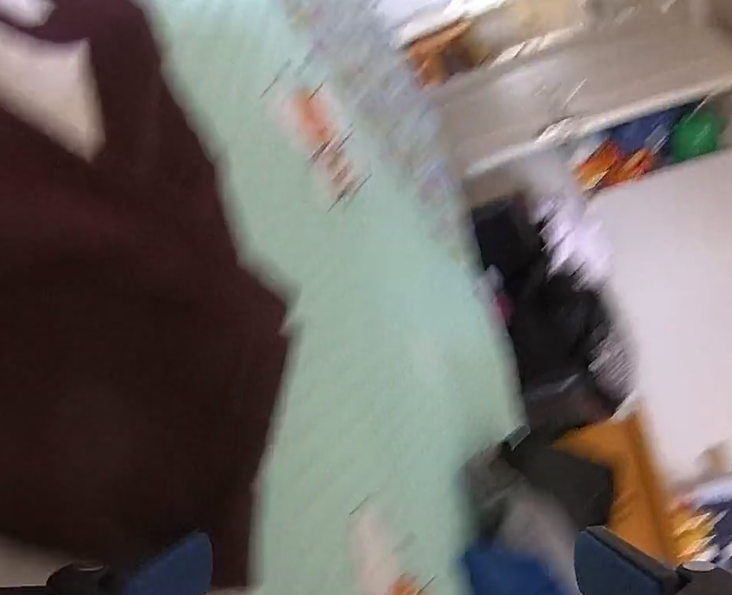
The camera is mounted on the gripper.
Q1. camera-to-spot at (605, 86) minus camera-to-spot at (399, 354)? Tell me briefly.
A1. My estimate is 2.00 m.

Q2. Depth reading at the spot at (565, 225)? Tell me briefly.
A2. Roughly 1.89 m from the viewpoint.

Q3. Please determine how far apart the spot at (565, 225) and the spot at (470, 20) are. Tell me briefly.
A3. I'd say 1.61 m.

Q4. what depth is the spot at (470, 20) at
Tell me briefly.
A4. Its depth is about 2.88 m.

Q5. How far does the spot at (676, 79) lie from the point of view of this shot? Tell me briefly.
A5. Looks like 2.31 m.

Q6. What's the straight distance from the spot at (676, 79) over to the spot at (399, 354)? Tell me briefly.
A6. About 2.54 m, straight-line.

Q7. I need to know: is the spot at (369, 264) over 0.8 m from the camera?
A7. no

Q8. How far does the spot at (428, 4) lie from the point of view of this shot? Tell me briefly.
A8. I'd estimate 2.07 m.

